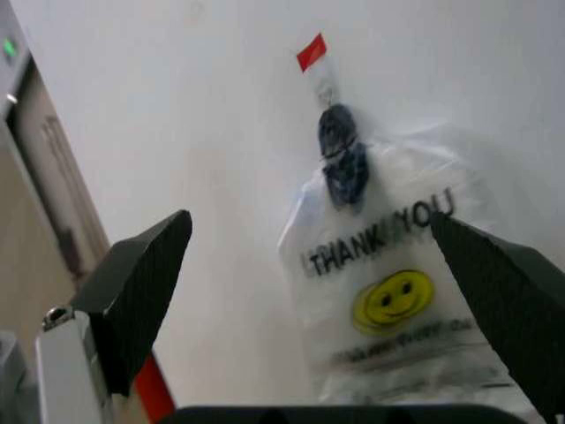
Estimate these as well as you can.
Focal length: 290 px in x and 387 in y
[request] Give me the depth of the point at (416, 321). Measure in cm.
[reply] 44.7 cm
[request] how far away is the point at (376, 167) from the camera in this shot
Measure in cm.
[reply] 42.9 cm
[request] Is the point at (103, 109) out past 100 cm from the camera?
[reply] no
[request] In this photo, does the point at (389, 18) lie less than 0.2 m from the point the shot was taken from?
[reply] no
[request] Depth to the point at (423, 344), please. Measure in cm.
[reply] 44.8 cm
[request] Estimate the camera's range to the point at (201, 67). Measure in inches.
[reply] 22.8 in
